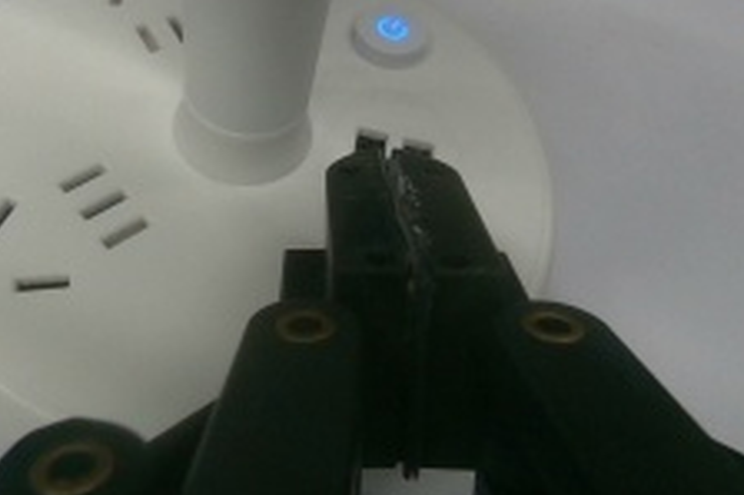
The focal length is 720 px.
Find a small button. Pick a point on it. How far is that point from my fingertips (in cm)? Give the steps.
Where the fingertips would meet: at (371, 217), depth ≈ 11.2 cm
Small button: at (390, 34), depth ≈ 14.9 cm
Ahead = object depth - fingertip depth = 14.9 - 11.2 = 3.7 cm
Right of the fingertips ≈ 0.7 cm
Down from the fingertips ≈ -3.5 cm
Straight-line distance = sqrt(ahead^2 + right^2 + down^2) = sqrt(3.7^2 + 0.7^2 + (-3.5)^2) = 5.1 cm
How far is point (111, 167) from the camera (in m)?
0.122
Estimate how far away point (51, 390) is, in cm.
9.9
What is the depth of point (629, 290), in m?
0.161
